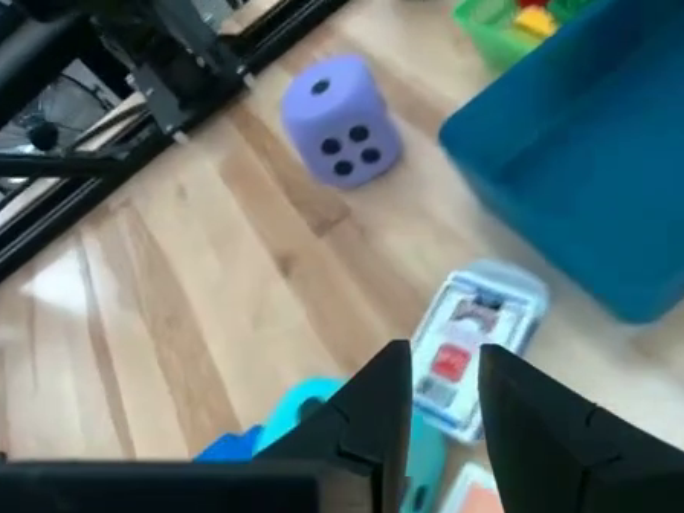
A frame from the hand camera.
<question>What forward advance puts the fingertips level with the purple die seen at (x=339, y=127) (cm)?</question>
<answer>31.1</answer>
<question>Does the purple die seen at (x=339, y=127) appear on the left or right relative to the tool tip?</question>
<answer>left</answer>
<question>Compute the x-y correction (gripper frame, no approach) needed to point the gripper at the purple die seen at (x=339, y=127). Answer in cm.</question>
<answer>5.7 to the left; 2.9 up</answer>
